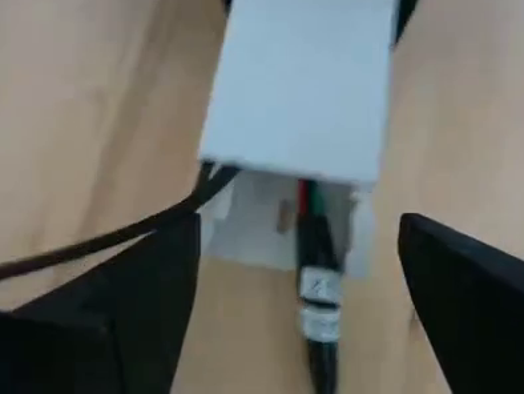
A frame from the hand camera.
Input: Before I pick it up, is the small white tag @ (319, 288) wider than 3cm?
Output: No.
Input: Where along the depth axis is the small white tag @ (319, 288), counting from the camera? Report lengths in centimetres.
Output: Approx. 15.5cm.
